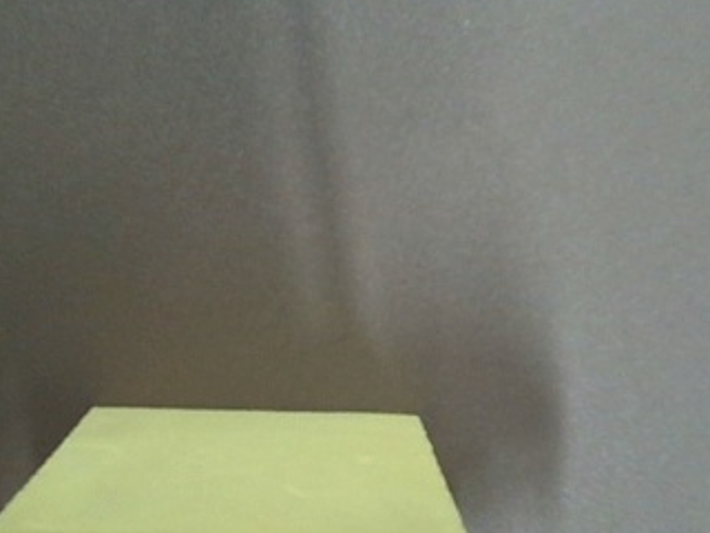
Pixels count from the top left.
Q: How far into the scene is the point at (239, 374), counting from the camera (mm)? Answer in JSON.
A: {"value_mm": 164}
Q: What's the range from the camera to the point at (69, 485) (mm)? Answer in JSON.
A: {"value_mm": 121}
Q: Tell me the distance between the camera and the point at (158, 297). In mm, please. Answer in JSON.
A: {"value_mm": 161}
Q: Find the depth of the point at (682, 116). In mm, please. Answer in JSON.
A: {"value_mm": 162}
Q: distance from camera to the point at (423, 144) (mm)? Answer in JSON.
A: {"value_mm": 160}
Q: From where this photo was taken, how far away is the point at (697, 337) (mm)? Answer in JSON.
A: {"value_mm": 166}
Q: What's the distance to the point at (60, 328) from the camera position (mm)? Answer in JSON.
A: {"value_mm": 162}
Q: So how far is the point at (682, 116) from the point at (423, 144) (mm)? Answer in JSON.
A: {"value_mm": 47}
